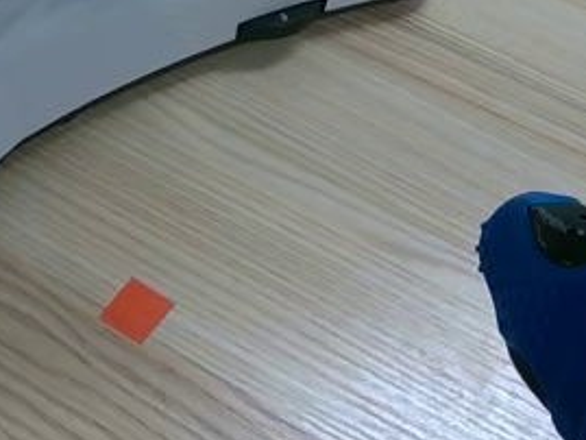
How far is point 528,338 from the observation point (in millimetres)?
108

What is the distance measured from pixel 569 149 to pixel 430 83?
2.56 inches

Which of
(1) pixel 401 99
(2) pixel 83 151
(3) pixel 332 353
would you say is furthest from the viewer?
(1) pixel 401 99

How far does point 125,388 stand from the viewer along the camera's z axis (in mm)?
288

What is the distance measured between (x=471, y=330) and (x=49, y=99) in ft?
0.579

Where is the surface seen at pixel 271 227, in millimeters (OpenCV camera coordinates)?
(-9, 3, 328)

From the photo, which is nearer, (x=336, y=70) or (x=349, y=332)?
(x=349, y=332)

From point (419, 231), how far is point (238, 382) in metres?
0.094

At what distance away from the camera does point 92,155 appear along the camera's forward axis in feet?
1.095

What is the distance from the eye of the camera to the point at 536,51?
1.288ft

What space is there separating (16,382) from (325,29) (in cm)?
20.3

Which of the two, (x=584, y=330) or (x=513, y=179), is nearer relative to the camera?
(x=584, y=330)

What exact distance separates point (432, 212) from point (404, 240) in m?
0.019

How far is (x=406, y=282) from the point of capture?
0.324 metres

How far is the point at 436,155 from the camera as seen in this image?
1.167 feet

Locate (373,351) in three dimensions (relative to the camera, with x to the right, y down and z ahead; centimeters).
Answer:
(2.8, 4.7, 30.8)

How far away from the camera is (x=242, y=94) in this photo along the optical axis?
358 millimetres

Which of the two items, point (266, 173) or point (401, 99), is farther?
point (401, 99)

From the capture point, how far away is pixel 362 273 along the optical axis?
1.060 feet

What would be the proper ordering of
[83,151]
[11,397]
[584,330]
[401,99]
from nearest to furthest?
[584,330] < [11,397] < [83,151] < [401,99]

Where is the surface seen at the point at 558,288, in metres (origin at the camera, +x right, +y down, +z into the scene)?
(0.031, 0.008, 0.102)

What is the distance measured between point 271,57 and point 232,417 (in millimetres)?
161

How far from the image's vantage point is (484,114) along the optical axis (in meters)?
0.370
